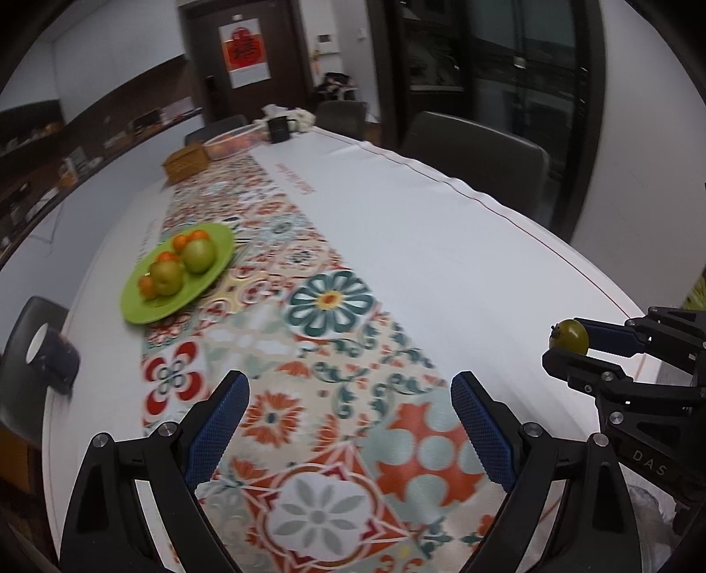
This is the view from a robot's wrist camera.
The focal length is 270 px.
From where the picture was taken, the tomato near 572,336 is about 121 millimetres away.
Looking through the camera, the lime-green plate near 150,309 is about 307 millimetres away.
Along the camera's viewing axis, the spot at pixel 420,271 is 303 millimetres out.
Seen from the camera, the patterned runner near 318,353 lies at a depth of 245 millimetres.
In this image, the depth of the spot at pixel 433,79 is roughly 2012 millimetres.
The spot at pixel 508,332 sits 232 millimetres from the camera.
